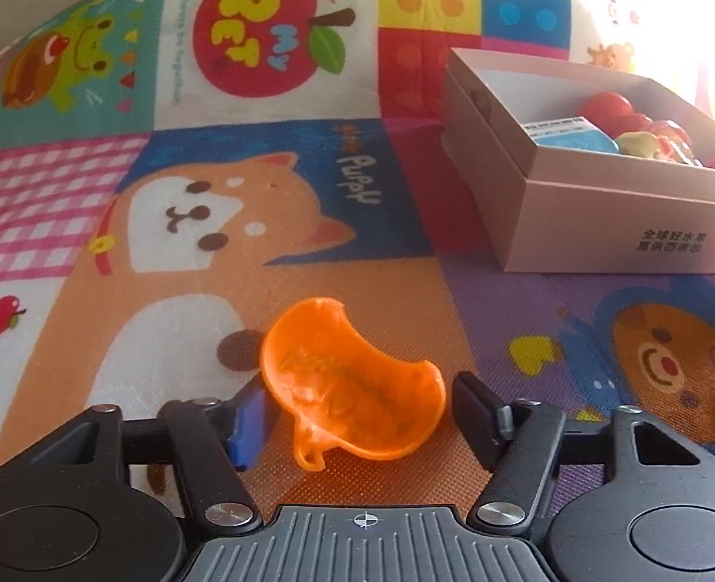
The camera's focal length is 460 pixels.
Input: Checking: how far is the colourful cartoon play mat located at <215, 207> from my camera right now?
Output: 26.3 cm
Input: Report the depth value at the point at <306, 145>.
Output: 32.7 cm
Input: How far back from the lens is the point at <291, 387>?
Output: 13.3 cm
